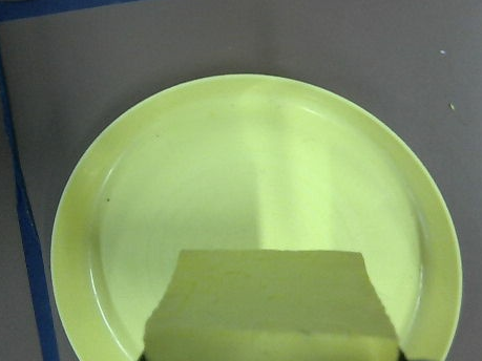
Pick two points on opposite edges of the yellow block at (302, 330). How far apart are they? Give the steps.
True size ≈ 6.3 cm
Opposite edges: (145, 330), (394, 330)
Size in the image = 394 - 145 = 249 px
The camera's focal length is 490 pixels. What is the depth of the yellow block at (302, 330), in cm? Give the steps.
Depth = focal length × true size / size in the image = 490 × 6.3 / 249 = 12.4 cm
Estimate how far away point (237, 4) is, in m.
0.23
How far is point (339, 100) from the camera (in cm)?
22.2
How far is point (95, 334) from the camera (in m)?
0.26
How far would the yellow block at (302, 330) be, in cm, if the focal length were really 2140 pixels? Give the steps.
Depth = focal length × true size / size in the image = 2140 × 6.3 / 249 = 54.1 cm
